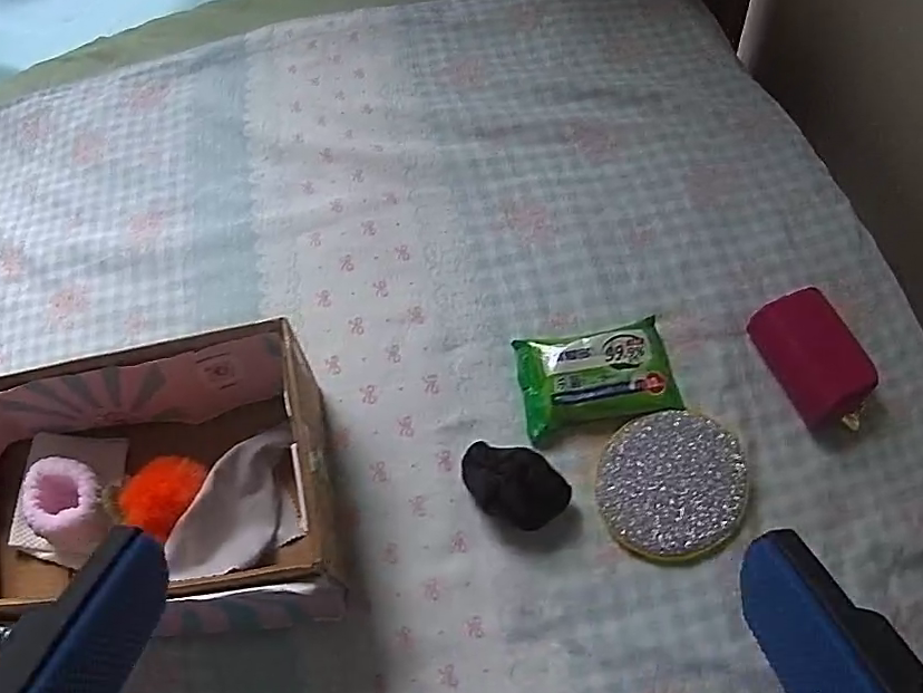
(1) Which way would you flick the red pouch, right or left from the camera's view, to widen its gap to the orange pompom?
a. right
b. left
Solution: a. right
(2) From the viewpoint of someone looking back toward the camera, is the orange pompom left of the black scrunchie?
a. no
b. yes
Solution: a. no
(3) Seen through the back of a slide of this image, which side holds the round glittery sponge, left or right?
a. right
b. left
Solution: b. left
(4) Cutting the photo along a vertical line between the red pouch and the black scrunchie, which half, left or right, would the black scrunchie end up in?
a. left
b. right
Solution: a. left
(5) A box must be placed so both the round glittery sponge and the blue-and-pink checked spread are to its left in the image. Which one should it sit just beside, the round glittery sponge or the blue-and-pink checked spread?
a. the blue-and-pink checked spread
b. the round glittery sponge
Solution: b. the round glittery sponge
